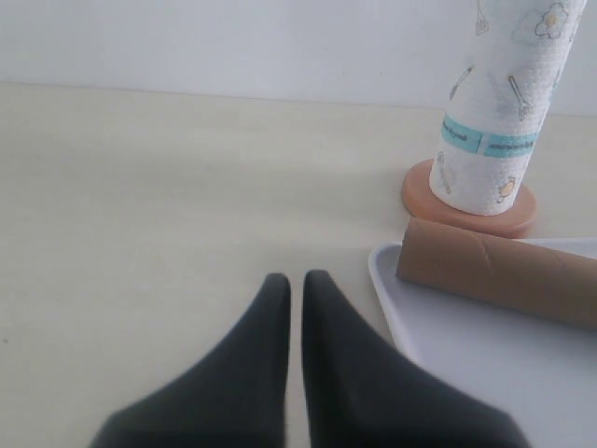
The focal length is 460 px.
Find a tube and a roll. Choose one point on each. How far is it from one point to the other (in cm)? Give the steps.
Tube: pixel (494, 271), depth: about 33.2 cm
Roll: pixel (499, 122), depth: about 36.5 cm
Offset across the image: about 11.4 cm
Depth offset = 36.5 - 33.2 = 3.3 cm
Total distance = sqrt(offset across the image^2 + depth offset^2) = sqrt(11.4^2 + 3.3^2) = 11.9 cm
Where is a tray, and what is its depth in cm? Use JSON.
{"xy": [448, 346], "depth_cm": 32.5}
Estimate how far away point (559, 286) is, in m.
0.32
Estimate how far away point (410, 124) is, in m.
0.64
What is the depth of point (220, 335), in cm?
32.3
